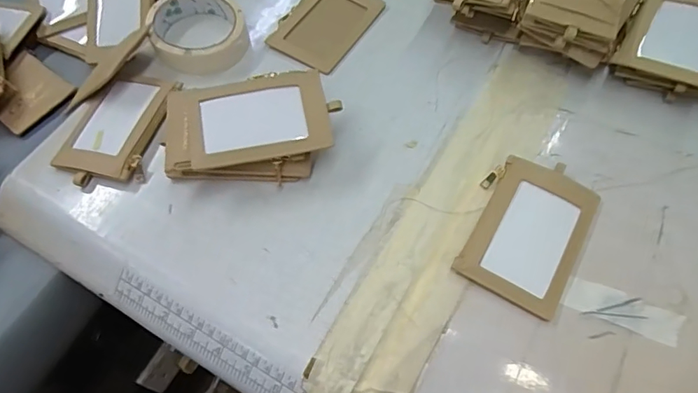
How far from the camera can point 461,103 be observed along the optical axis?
1.385ft

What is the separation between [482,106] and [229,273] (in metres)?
0.256

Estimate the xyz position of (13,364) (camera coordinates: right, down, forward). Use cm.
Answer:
(-27.9, 14.0, 39.3)

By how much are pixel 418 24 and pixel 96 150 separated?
321 mm

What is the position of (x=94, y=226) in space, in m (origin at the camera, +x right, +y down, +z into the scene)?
(-0.202, 0.024, 0.374)

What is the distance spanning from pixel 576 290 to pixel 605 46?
20.3cm

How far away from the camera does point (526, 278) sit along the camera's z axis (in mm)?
338

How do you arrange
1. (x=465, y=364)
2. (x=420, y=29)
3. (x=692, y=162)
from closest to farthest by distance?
(x=465, y=364) < (x=692, y=162) < (x=420, y=29)

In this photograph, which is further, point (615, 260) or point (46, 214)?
point (46, 214)

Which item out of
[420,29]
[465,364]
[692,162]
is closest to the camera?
[465,364]

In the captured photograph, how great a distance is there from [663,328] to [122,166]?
41.9 centimetres

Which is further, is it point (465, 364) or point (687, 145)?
point (687, 145)

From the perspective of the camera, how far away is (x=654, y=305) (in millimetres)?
331

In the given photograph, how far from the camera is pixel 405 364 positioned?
0.324 metres

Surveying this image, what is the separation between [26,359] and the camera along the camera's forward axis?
40.0 centimetres

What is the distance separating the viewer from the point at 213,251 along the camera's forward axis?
0.361 m

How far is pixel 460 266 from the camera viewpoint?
0.346 metres

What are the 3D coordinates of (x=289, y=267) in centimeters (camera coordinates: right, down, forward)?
(-4.5, 5.3, 35.6)

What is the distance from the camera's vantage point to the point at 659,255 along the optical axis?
1.135 ft

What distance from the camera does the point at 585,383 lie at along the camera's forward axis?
1.030 feet

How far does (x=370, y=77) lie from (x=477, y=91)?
9.8 cm

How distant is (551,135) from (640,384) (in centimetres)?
19.3
